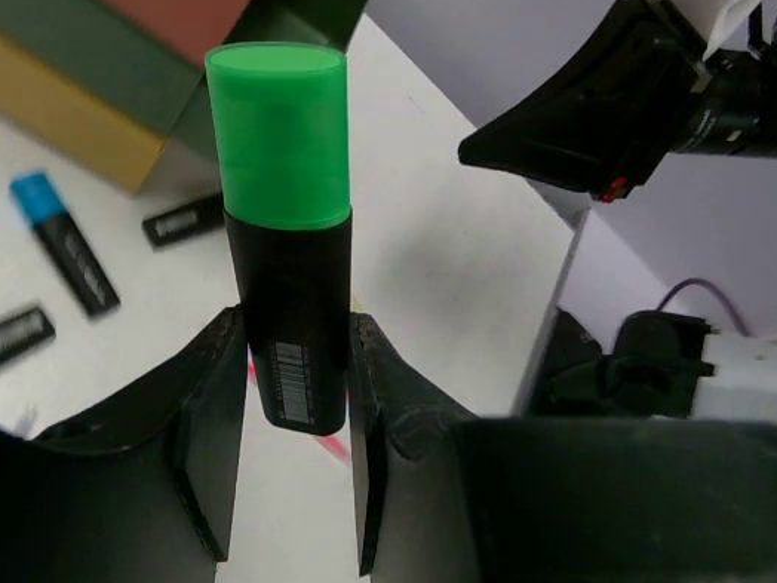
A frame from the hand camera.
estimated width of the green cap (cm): 2.5
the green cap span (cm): 3.5
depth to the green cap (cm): 10.1
